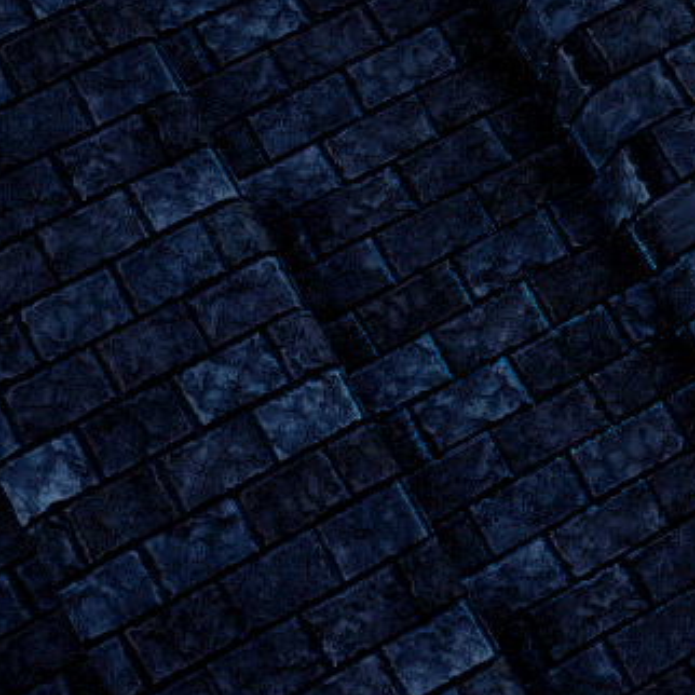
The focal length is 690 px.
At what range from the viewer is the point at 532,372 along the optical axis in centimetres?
232

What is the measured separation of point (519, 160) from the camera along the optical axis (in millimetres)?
2534

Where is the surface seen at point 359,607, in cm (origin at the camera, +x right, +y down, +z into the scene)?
(3, 71, 178)

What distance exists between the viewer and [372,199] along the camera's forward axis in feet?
8.04

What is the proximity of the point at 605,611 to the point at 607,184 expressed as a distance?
137cm

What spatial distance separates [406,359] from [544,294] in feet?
1.69

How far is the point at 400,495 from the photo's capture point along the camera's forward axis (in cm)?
189

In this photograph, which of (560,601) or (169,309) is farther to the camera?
(560,601)

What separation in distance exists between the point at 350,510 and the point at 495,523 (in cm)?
57

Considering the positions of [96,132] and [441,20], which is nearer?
[96,132]

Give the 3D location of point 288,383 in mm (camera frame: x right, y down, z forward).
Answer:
(-171, 112, 1949)

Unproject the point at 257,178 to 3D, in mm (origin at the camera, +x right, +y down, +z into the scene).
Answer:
(-307, -540, 2442)

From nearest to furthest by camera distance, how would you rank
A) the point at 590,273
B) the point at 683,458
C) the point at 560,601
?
the point at 560,601
the point at 683,458
the point at 590,273

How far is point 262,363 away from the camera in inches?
77.1

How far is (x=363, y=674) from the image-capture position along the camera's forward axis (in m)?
1.73

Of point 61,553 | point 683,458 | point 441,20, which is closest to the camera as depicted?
point 61,553

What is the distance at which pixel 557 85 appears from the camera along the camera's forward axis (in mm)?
2443

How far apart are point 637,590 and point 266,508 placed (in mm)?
1229

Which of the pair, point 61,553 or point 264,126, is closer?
point 61,553

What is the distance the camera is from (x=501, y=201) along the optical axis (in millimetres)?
2486

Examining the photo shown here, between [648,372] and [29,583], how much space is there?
7.02ft

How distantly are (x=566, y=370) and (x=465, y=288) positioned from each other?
0.43m

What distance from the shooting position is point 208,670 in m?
1.70
